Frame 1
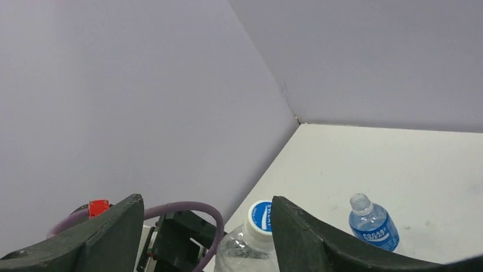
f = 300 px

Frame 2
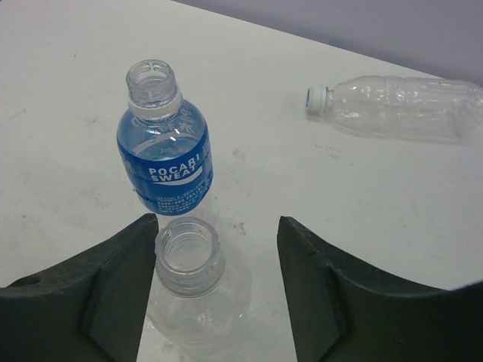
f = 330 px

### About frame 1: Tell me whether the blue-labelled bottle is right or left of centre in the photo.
right

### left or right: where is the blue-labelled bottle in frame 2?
left

